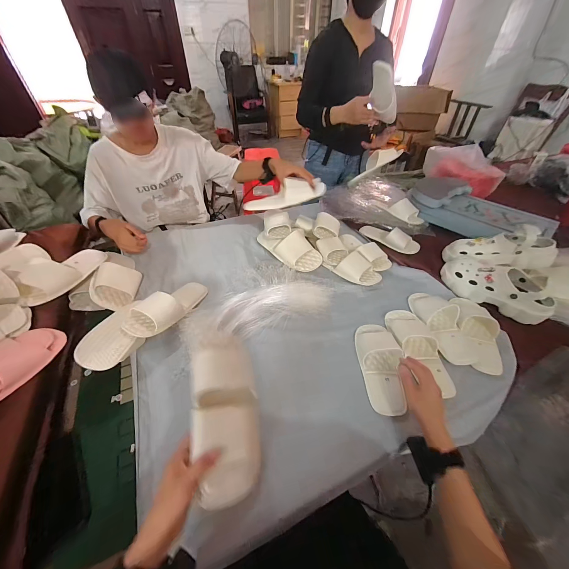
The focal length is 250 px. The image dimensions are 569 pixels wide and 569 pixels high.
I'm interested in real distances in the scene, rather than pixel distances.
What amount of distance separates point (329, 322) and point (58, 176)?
8.487 feet

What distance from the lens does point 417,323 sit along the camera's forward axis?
68.2 centimetres

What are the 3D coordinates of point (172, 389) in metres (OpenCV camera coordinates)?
(-0.244, 0.228, 0.556)

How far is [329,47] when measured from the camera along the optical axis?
100.5 cm

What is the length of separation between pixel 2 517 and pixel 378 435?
0.590m

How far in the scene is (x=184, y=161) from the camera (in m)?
1.075

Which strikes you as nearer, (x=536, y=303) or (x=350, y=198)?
(x=536, y=303)

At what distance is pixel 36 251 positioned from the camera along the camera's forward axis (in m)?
0.675

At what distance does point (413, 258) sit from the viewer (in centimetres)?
92.9

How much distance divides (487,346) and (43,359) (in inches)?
38.83

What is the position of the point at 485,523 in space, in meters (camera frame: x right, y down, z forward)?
(0.287, 0.340, 0.363)

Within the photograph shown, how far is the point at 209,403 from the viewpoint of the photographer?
378mm

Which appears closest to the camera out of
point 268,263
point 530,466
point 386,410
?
point 386,410

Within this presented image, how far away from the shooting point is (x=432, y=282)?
2.668 feet

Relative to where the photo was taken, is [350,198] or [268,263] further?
[350,198]

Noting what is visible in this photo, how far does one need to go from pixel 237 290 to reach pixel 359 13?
4.026ft

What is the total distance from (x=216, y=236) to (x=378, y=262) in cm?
62.2

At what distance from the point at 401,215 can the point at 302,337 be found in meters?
0.729

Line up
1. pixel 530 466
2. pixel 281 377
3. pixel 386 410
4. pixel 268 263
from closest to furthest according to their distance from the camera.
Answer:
pixel 386 410, pixel 281 377, pixel 268 263, pixel 530 466

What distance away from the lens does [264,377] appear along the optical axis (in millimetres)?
598

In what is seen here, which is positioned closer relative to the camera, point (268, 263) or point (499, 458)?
point (268, 263)

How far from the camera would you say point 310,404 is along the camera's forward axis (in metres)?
0.573

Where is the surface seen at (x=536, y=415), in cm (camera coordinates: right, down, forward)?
(116.9, 60.5, 118.1)
